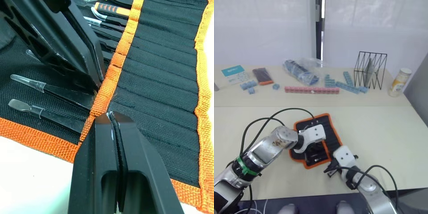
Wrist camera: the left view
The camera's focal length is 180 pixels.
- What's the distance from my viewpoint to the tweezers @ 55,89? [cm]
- 11cm
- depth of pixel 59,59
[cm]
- 10cm
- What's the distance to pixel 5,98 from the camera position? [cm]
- 11cm
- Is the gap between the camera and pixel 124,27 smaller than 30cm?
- yes
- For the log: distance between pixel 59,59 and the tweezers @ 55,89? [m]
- 0.02m
